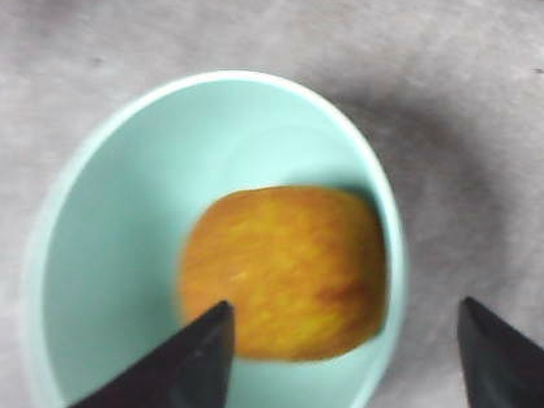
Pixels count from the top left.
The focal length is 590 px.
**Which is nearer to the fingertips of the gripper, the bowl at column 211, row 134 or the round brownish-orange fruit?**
The round brownish-orange fruit.

